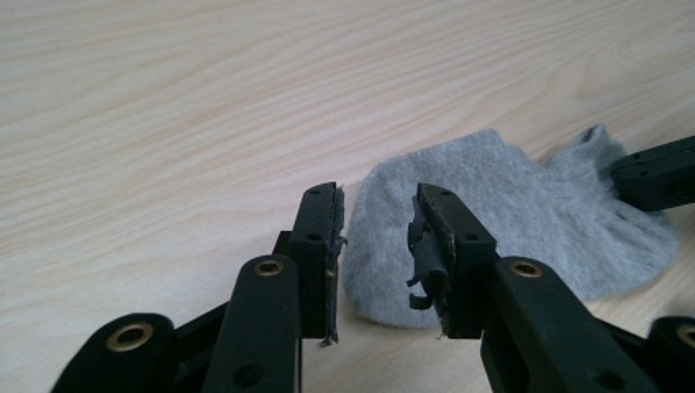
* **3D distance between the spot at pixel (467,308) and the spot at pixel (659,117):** 235 mm
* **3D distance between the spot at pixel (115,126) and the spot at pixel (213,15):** 106 mm
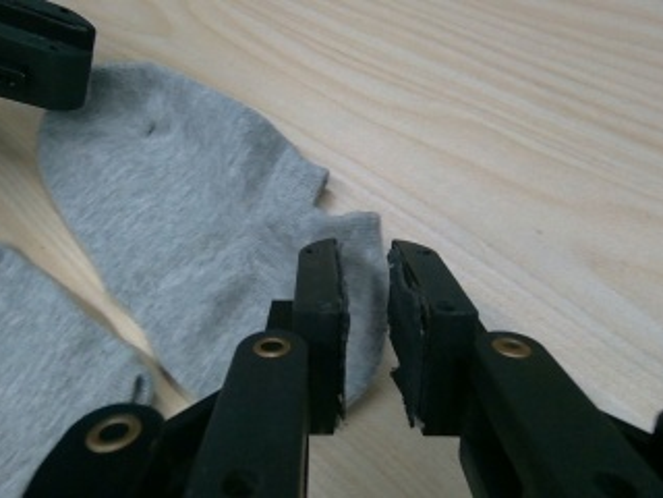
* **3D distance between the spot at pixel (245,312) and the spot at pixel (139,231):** 55 mm
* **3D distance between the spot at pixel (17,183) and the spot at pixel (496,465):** 198 mm
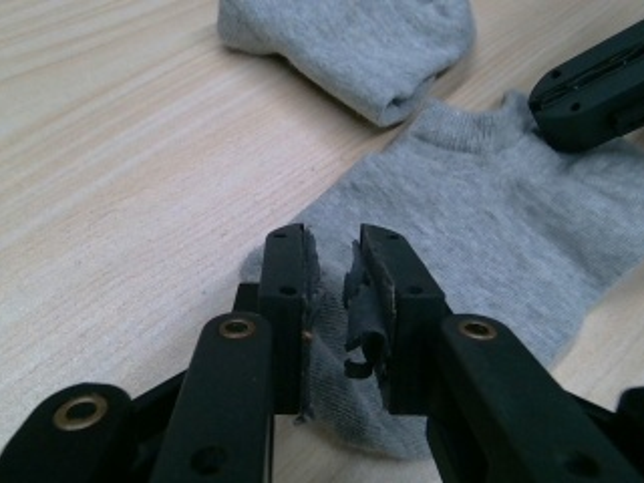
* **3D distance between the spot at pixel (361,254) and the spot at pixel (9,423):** 91 mm
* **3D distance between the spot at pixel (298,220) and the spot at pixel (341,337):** 41 mm
